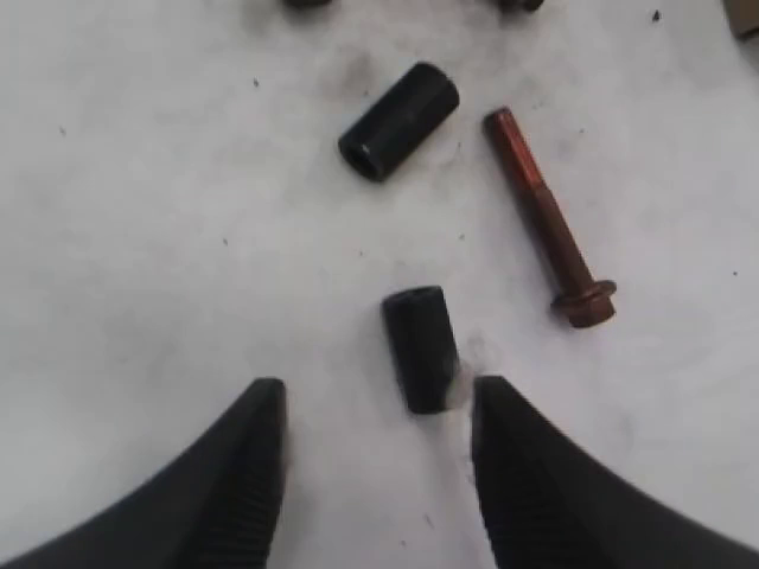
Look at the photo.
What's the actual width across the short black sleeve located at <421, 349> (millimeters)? 19 millimeters
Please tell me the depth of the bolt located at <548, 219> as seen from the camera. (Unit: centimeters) 18 centimeters
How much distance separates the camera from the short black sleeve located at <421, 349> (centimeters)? 17 centimeters
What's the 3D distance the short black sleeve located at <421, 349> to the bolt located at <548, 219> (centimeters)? 6 centimeters
